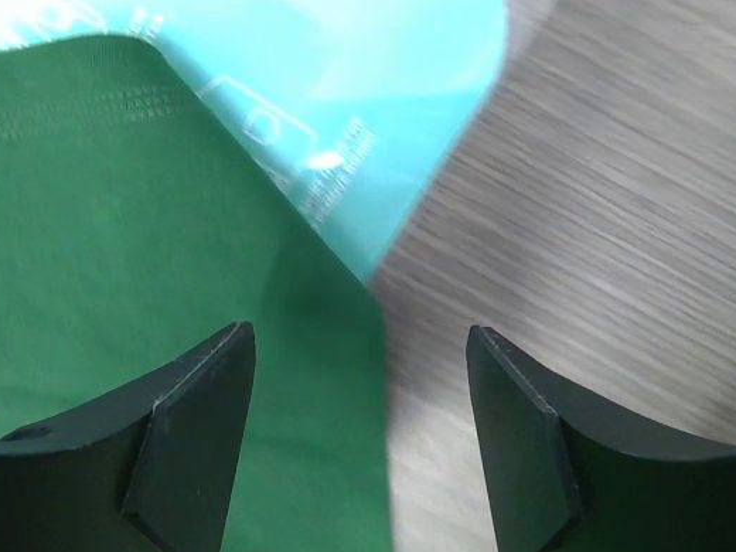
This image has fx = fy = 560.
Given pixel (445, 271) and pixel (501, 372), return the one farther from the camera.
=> Pixel (445, 271).
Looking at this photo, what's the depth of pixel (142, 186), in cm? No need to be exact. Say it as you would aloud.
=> Seventeen centimetres.
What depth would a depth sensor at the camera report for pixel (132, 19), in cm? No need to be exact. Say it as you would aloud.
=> Sixteen centimetres.
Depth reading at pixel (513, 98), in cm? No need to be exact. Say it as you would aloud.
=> Sixteen centimetres.
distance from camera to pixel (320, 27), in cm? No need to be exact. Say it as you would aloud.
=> Sixteen centimetres.
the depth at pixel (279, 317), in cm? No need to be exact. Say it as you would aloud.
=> Seventeen centimetres.
